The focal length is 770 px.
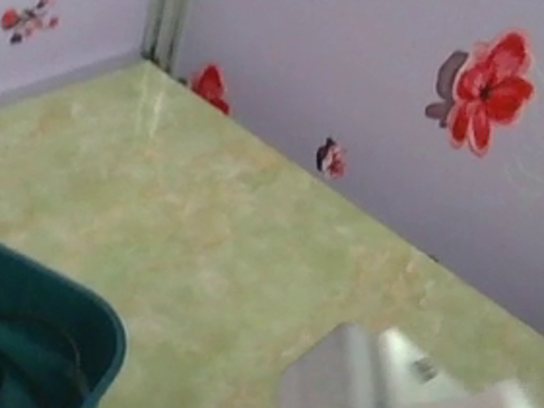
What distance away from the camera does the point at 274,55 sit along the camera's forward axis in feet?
2.740

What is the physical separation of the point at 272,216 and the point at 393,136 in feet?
0.542

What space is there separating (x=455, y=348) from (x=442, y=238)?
17.8 cm

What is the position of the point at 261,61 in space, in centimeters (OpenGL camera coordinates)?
(-1.2, 15.3, -85.0)

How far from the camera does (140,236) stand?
0.632 m

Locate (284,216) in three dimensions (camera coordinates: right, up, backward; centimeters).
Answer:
(1.1, -1.3, -70.8)

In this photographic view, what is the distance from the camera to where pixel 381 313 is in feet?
2.102

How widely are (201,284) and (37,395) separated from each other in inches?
6.73

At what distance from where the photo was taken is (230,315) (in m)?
0.590

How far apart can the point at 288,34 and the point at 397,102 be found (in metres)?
0.139

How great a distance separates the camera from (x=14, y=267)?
0.486 m

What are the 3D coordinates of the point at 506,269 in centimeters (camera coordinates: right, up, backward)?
(23.0, -6.5, -75.3)

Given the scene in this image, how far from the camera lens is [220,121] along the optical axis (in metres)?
0.803

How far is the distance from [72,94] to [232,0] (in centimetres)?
20.4

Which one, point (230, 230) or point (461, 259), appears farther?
point (461, 259)

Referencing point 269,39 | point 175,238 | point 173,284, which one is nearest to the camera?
point 173,284

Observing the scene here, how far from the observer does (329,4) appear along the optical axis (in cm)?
77.7

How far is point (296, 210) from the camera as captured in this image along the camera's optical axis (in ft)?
2.365

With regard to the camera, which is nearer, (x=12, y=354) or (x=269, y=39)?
(x=12, y=354)

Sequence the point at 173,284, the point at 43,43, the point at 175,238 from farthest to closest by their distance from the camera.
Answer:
1. the point at 43,43
2. the point at 175,238
3. the point at 173,284

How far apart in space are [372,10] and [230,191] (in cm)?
22.2

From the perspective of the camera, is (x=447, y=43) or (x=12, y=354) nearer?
(x=12, y=354)

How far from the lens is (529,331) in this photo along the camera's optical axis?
67.6 cm
